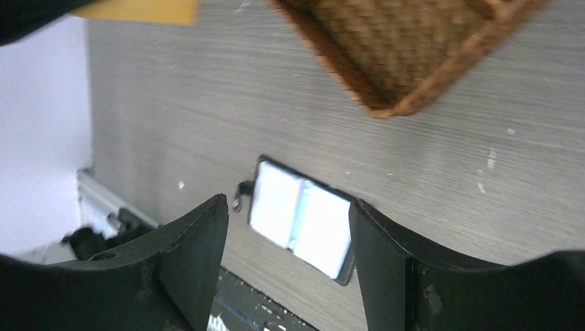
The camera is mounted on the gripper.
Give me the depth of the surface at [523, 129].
about 22.8 cm
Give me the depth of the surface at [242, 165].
about 40.4 cm
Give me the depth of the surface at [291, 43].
about 32.7 cm
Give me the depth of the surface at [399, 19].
about 26.1 cm
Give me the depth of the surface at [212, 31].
about 39.0 cm
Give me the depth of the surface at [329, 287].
about 36.0 cm
